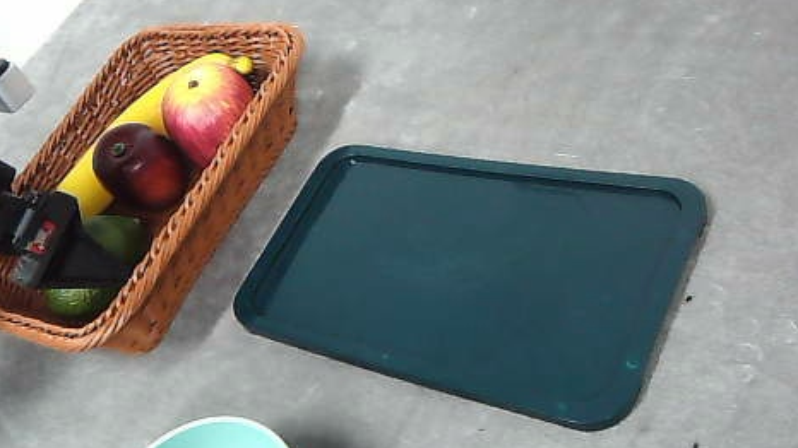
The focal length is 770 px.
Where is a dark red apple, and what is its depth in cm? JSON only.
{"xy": [139, 163], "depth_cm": 55.1}
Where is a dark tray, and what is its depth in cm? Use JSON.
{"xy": [512, 286], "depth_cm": 44.8}
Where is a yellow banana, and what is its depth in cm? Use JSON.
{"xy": [93, 200], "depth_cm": 58.1}
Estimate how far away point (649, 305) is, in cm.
40.5
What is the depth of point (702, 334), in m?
0.39
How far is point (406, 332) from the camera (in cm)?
45.9
